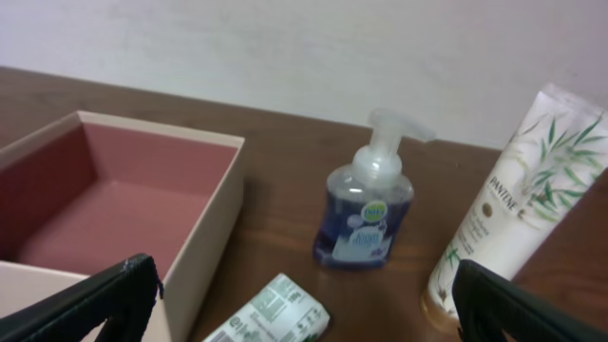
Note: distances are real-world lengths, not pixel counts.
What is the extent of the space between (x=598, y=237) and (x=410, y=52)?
1.239ft

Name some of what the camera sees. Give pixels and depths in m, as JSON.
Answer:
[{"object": "white tube", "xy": [507, 205], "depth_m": 0.203}, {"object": "small green-and-white packet", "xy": [275, 314], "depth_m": 0.236}, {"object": "blue pump bottle", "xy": [369, 205], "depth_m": 0.263}]

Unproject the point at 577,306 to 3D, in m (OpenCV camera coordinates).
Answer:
(0.285, 0.141, 0.316)

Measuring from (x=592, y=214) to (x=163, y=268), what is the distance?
0.597 metres

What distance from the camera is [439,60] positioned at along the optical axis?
0.520 meters

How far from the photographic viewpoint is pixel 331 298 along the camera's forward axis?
0.940 feet

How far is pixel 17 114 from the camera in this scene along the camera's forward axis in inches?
19.08

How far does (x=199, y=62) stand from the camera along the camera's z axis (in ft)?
1.896

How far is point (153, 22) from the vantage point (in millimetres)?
549

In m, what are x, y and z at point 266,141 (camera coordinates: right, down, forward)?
(-0.058, -0.048, 0.515)

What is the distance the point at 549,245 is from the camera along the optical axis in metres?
0.389

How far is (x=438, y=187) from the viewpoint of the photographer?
467 mm

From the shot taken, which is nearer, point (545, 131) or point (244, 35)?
point (545, 131)

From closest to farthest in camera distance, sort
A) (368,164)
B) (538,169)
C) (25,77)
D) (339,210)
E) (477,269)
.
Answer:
(477,269) → (538,169) → (368,164) → (339,210) → (25,77)

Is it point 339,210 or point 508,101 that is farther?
point 508,101

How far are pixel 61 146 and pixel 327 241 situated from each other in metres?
0.288

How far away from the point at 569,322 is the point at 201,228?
0.664 ft

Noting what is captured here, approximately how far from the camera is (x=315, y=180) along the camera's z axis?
442 mm
